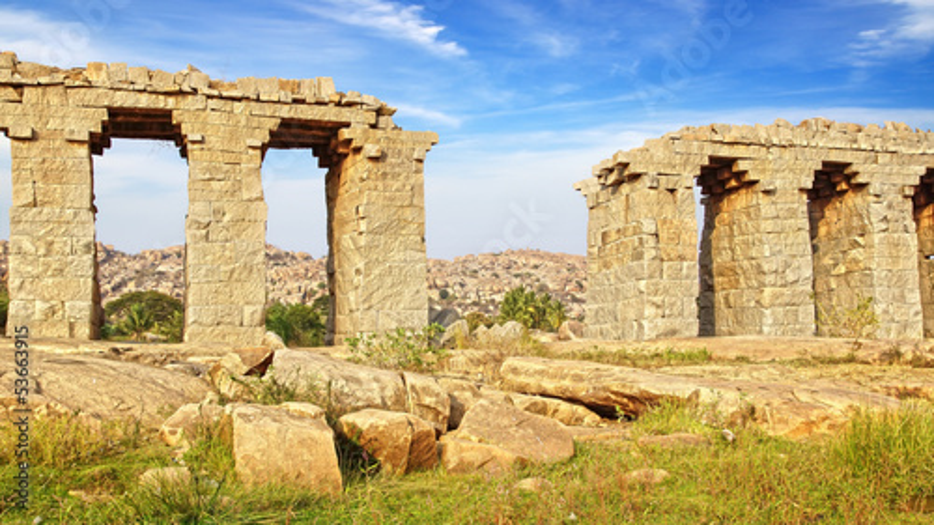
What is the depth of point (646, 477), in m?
5.516
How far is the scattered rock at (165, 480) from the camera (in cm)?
462.1
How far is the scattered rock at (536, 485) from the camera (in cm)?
523.0
